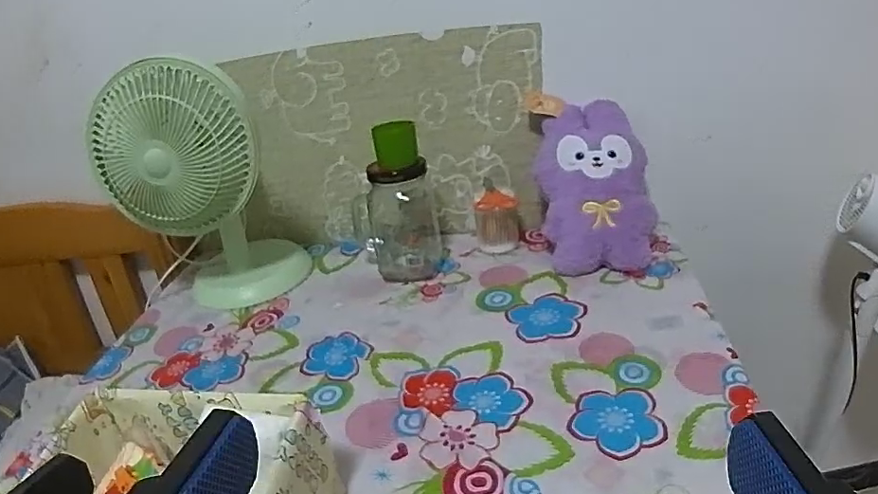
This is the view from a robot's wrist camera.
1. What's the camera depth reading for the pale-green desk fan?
54.7 centimeters.
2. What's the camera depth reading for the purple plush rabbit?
68.3 centimeters.
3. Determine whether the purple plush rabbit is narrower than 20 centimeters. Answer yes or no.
Yes.
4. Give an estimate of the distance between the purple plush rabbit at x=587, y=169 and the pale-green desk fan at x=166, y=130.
48.3 centimeters.
